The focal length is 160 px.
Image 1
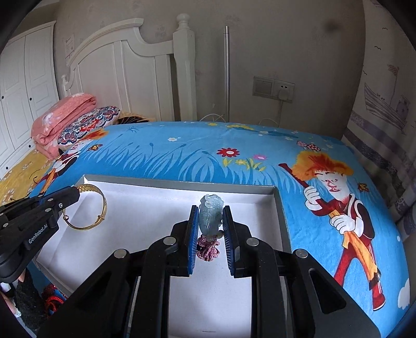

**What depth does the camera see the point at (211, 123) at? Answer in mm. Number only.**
398

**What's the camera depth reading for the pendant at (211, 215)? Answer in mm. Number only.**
116

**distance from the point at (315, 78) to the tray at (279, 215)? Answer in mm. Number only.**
646

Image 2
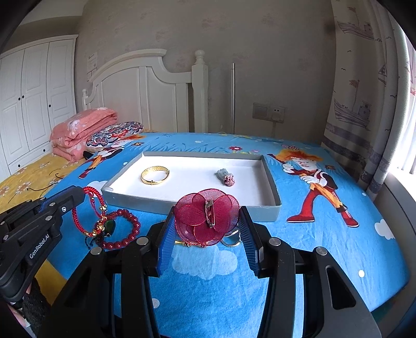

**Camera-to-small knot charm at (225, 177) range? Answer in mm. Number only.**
300

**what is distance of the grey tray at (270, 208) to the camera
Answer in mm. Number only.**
204

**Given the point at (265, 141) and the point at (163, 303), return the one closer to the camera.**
point at (163, 303)

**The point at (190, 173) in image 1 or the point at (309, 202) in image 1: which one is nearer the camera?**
point at (309, 202) in image 1

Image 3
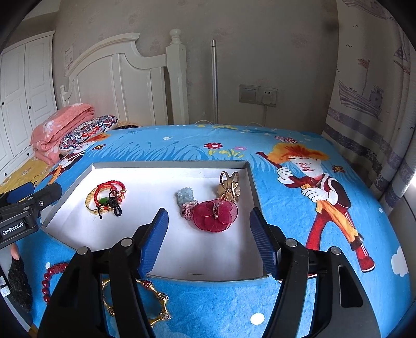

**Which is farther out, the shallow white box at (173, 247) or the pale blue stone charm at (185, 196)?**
pale blue stone charm

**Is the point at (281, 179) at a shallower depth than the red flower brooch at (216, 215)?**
No

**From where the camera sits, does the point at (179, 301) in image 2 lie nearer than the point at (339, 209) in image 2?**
Yes

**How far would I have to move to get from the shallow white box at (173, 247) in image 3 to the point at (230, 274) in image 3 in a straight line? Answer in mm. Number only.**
68

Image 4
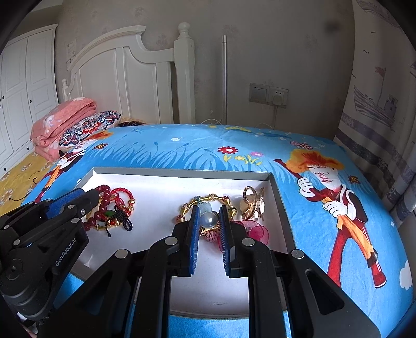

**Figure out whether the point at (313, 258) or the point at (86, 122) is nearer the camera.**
point at (313, 258)

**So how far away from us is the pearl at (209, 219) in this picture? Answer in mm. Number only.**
120

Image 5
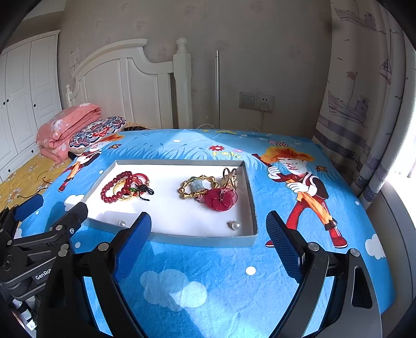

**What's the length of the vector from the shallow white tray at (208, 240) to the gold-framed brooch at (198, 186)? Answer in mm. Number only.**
115

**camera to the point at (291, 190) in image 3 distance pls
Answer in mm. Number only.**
232

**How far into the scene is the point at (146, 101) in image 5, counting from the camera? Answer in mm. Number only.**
896

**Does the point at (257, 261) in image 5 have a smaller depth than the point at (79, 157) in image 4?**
Yes

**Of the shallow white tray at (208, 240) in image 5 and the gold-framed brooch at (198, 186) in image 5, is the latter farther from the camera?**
Yes

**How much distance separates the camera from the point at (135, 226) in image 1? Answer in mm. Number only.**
174

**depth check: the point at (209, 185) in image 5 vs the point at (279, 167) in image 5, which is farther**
point at (279, 167) in image 5

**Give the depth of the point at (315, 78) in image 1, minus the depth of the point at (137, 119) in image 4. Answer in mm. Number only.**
-408

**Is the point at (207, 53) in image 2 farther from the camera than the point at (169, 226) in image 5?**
Yes

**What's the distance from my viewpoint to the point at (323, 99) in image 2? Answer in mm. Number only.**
631

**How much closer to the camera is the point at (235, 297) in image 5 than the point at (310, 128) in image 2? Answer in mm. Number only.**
594

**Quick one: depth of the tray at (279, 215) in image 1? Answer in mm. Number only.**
156

